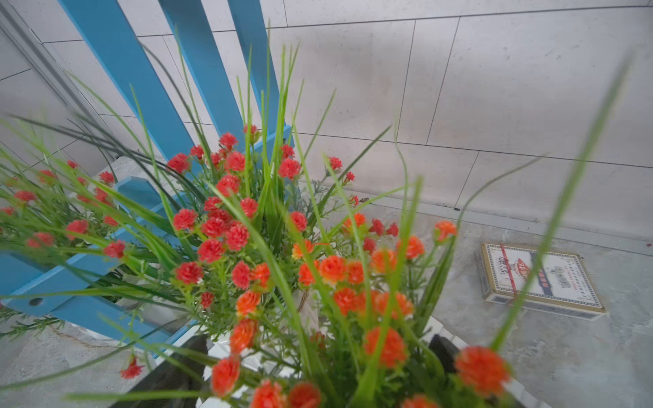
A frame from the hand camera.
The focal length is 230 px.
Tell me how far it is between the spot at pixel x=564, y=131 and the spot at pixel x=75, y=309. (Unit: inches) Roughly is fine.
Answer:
Approx. 18 in
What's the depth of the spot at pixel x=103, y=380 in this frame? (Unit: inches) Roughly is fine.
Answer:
Approx. 9 in
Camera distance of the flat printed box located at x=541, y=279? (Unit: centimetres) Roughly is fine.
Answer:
Approx. 22 cm
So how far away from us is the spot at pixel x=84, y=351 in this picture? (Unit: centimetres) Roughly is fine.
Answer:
Approx. 26 cm
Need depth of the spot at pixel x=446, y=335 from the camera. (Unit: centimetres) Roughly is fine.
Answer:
Approx. 21 cm
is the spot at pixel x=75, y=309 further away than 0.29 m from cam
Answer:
No
